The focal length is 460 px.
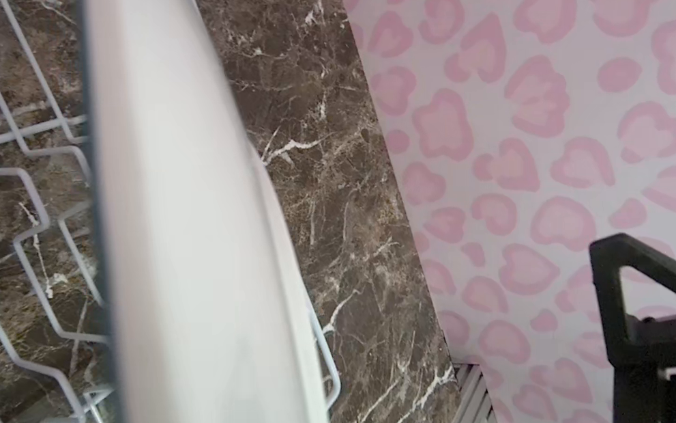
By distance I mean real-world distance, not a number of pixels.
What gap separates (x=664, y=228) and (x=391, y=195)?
30.4 cm

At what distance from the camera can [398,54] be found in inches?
24.56

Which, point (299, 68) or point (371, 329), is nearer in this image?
point (299, 68)

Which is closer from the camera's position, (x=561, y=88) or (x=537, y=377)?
(x=561, y=88)

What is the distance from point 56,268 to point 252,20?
0.271 meters

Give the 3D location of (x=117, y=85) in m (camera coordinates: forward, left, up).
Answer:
(0.051, 0.025, 0.013)

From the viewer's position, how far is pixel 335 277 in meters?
0.476

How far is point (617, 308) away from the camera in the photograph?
0.220 metres

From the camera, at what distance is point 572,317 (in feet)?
2.073

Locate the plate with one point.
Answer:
[207,317]

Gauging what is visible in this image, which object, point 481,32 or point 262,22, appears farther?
point 481,32

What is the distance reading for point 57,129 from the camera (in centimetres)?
28.0

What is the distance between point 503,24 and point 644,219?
0.263 metres

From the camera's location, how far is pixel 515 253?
642 millimetres

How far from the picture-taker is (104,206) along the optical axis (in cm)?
4.7

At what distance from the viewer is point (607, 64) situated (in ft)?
1.685

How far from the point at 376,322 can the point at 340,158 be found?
178 mm

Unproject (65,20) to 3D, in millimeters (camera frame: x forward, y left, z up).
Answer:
(293, 180, 117)
